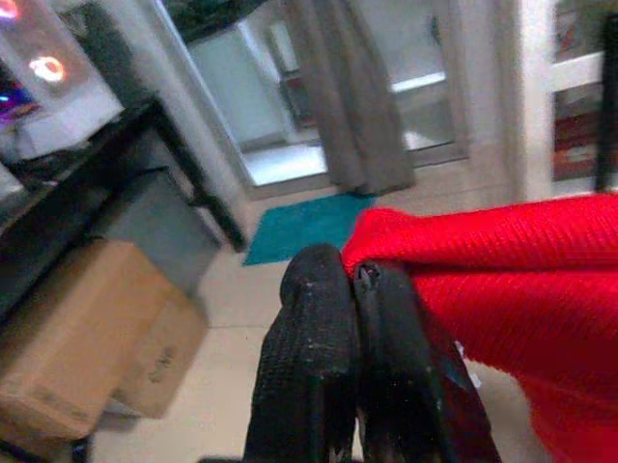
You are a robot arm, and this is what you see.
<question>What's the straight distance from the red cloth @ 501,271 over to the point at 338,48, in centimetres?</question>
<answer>115.0 cm.</answer>
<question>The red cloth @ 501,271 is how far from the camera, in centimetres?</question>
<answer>7.8 cm.</answer>
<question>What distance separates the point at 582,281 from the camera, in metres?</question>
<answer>0.073 m.</answer>
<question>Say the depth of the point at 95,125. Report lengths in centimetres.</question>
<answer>99.4 cm.</answer>
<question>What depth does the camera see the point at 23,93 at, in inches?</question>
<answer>34.8 in.</answer>
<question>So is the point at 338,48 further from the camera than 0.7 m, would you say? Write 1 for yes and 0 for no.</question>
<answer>1</answer>
